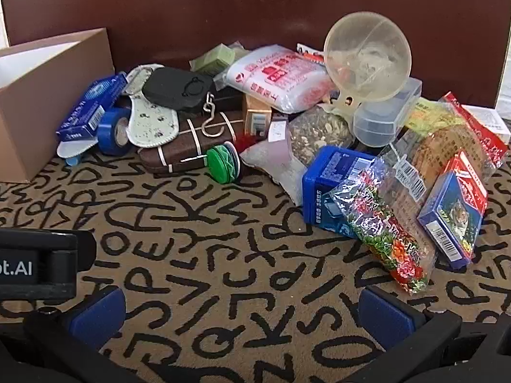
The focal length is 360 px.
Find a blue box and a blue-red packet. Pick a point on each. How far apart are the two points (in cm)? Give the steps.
Blue box: pixel (334, 165), depth ~ 28.4 cm
Blue-red packet: pixel (452, 212), depth ~ 25.8 cm
Offset in the image plane ~ 10.3 cm
Depth offset = 28.4 - 25.8 = 2.6 cm
Distance = sqrt(offset in the image plane**2 + depth offset**2) = sqrt(10.3**2 + 2.6**2) = 10.6 cm
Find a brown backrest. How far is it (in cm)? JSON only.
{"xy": [168, 1], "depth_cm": 46.2}
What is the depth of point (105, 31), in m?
0.49
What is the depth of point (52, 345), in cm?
6.8
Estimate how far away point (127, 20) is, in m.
0.49
